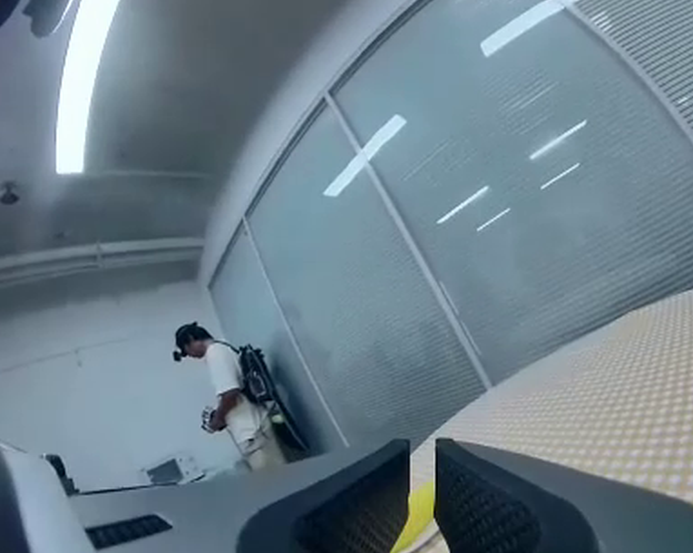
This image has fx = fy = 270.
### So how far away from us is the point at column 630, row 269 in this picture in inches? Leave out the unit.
22.3

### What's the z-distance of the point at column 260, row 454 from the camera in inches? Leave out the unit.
61.0

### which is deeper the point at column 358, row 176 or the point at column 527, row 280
point at column 358, row 176

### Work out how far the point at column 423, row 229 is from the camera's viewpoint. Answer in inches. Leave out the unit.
43.0

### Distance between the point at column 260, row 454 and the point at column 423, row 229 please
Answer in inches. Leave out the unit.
64.2

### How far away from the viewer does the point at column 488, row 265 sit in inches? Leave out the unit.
35.9

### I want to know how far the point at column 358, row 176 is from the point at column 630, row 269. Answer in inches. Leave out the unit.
46.7

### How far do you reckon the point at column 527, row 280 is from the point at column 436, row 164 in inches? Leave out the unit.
22.8

